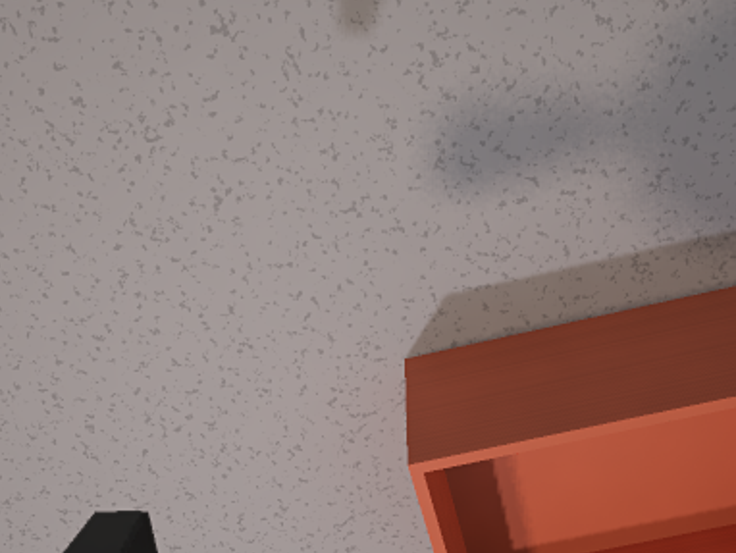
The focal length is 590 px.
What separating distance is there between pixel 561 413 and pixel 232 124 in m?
0.156

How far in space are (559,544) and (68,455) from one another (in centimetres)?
23.9

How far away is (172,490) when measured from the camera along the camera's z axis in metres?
0.290

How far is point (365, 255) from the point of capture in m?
0.239

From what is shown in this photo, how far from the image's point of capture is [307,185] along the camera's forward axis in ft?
0.752

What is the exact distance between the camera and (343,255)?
240mm

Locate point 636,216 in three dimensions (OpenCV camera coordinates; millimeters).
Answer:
(107, -24, 228)

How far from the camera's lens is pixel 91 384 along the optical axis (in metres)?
0.268

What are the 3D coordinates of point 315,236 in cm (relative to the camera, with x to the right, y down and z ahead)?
(-2.1, -1.6, 23.7)

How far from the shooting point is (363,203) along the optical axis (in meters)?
0.231

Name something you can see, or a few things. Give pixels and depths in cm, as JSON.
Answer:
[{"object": "bin", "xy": [667, 488], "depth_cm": 27.6}]

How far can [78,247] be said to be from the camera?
0.798ft

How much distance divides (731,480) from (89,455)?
0.992 feet

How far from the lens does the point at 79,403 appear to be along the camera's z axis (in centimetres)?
27.3
